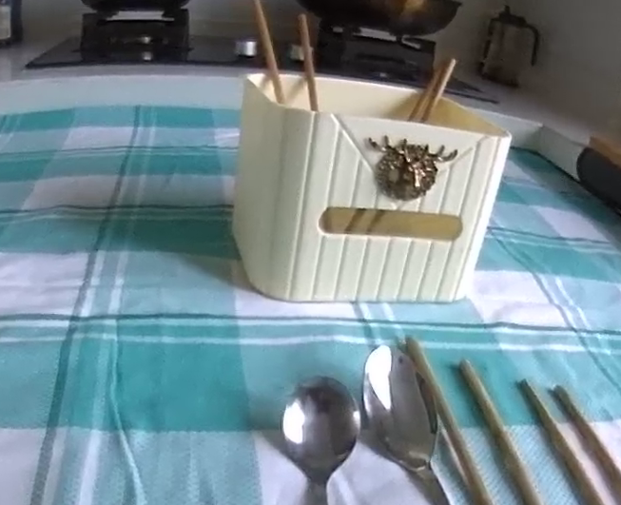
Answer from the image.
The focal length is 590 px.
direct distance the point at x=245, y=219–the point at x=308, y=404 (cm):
17.6
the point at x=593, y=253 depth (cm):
56.0
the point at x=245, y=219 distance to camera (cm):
40.6
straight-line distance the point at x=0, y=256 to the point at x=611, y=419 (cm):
42.7
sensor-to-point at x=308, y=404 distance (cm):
26.2
